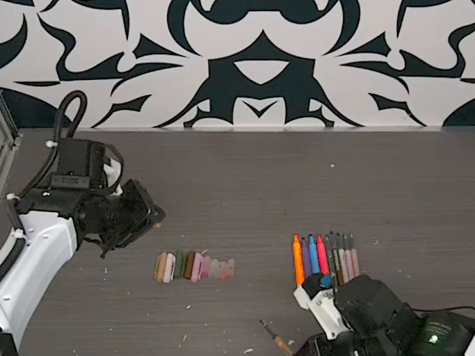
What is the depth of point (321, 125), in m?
1.276
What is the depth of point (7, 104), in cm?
122.1
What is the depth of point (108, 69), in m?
1.138
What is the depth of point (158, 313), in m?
0.950
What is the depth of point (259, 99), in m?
1.218
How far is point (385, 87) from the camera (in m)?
1.191
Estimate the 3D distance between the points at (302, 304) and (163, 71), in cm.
63.0
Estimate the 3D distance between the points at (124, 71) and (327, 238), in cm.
56.3
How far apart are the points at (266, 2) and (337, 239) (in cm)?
48.1
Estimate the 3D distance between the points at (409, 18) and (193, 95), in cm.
48.6
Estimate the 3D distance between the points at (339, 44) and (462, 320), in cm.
68.6
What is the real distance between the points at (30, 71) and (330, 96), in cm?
67.1
